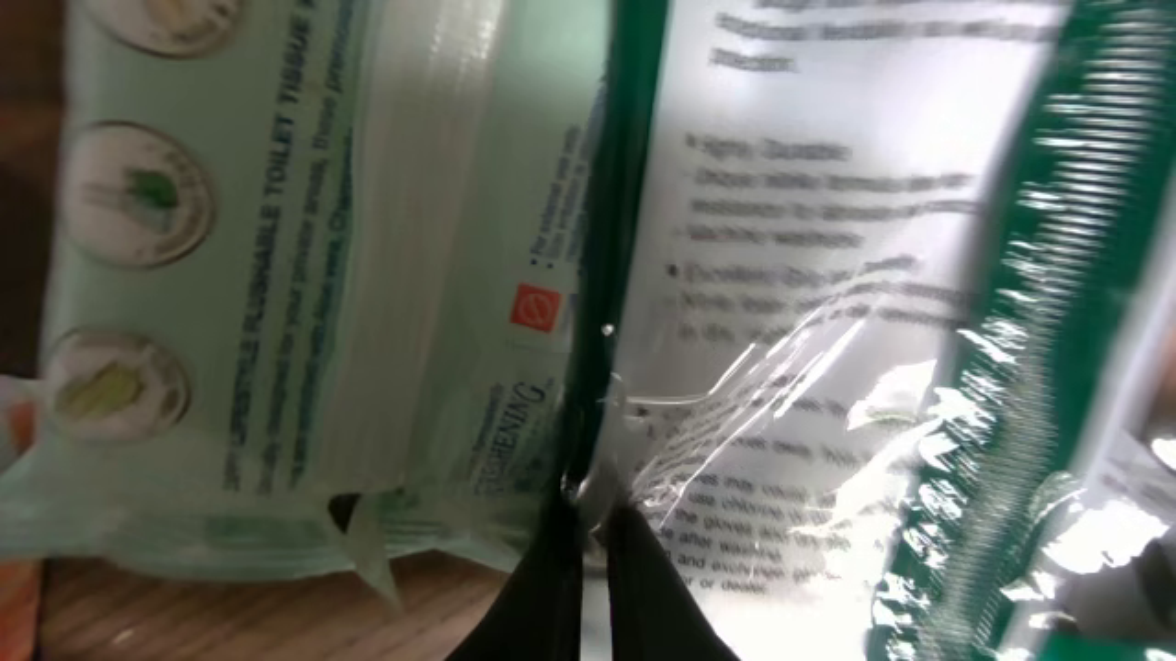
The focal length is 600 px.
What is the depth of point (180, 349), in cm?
8.0
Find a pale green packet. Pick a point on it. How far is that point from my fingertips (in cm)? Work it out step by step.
Where the fingertips would meet: at (587, 542), depth ≈ 9.5 cm
Pale green packet: at (234, 311), depth ≈ 8.0 cm
Forward = object depth - fingertip depth = 8.0 - 9.5 = -1.5 cm
Right of the fingertips ≈ -4.8 cm
Down from the fingertips ≈ -3.6 cm
Total distance = √(forward² + right² + down²) = √((-1.5)² + (-4.8)² + (-3.6)²) = 6.2 cm
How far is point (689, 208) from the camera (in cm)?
8.7
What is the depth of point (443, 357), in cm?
8.7
